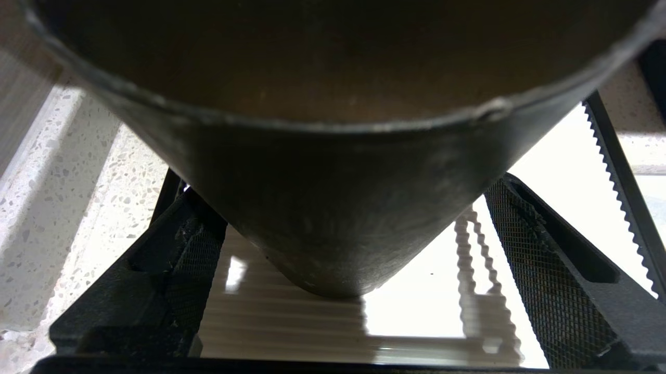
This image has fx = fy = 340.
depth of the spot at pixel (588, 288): 3.0 in
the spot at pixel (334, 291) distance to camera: 4.2 in
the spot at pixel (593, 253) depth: 3.3 in
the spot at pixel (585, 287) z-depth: 3.0 in
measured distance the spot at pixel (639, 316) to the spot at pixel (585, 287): 0.4 in
